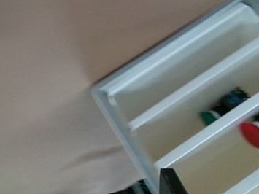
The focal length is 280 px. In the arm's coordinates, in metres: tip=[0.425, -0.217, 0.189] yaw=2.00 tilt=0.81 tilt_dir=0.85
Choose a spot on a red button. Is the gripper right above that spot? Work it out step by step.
Red button: at (254, 134)
Going straight down, the gripper lands at: (7, 6)
Gap right in the image: about 0.249 m
Gap up in the image: about -0.170 m
Image right, in the arm's axes = (cos(yaw), sin(yaw)) = (cos(2.00), sin(2.00)) = (-0.416, 0.909)
Image up, in the arm's axes = (-sin(yaw), cos(yaw)) = (-0.909, -0.416)
Move = gap right * image right + gap up * image up = 0.249 * (-0.416, 0.909) + (-0.170) * (-0.909, -0.416) = (0.051, 0.297) m
Goal = tip + move = (0.425, -0.217) + (0.051, 0.297) = (0.476, 0.080) m
Distance to move = sqrt(0.051^2 + 0.297^2) = 0.301 m
Lined up (within 0.02 m)? 0.301 >= 0.02, so no
